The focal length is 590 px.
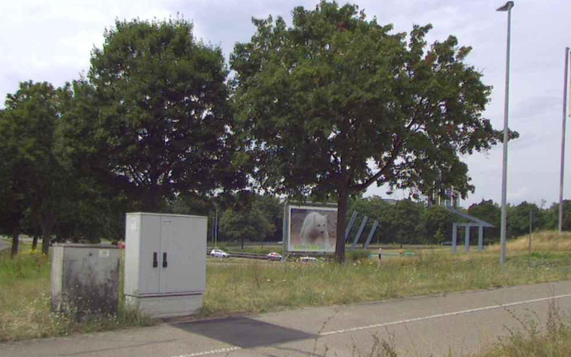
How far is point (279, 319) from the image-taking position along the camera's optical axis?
7993mm

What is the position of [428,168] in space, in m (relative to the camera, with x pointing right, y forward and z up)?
(7.49, 32.01, 0.44)

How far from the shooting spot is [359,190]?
118ft

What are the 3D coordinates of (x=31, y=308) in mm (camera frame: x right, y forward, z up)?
(-3430, 7529, -1679)

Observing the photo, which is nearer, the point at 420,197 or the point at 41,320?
the point at 41,320

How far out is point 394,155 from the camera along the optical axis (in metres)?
31.4

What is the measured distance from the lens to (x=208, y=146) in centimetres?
3091

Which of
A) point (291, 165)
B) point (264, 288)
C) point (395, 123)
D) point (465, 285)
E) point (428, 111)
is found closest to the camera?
point (264, 288)

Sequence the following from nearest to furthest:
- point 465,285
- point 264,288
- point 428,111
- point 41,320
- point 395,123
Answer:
1. point 41,320
2. point 264,288
3. point 465,285
4. point 395,123
5. point 428,111

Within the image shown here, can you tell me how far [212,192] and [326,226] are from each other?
33569 millimetres

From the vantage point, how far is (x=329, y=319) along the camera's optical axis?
825 centimetres

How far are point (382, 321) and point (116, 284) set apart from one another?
12.3 feet

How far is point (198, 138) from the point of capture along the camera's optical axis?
3112 centimetres

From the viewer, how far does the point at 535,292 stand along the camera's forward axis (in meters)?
12.7

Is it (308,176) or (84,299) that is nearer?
(84,299)

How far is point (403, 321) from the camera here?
330 inches

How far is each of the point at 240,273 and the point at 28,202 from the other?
2739 cm

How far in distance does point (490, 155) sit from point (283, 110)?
10774 millimetres

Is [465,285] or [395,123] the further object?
[395,123]

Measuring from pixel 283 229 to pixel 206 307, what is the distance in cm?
5772

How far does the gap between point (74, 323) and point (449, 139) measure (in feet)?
82.0

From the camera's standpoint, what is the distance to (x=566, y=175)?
63.9m

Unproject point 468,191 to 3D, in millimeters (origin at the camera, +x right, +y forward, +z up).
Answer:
(9211, 30826, -675)
